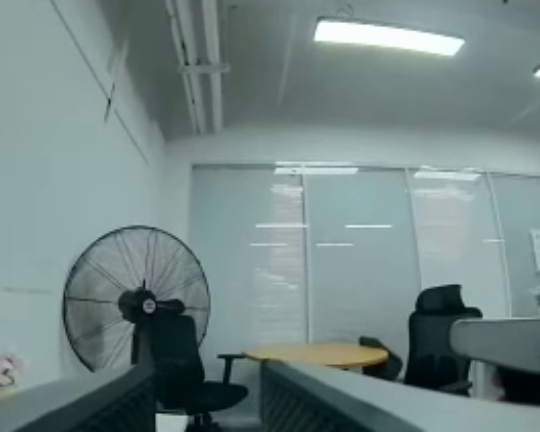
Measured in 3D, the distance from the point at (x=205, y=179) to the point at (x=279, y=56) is 1.59 metres.
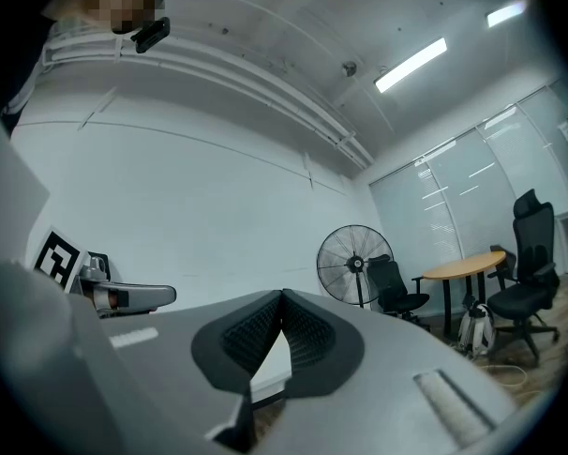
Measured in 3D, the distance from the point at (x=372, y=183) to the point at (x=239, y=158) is 2.36 metres.
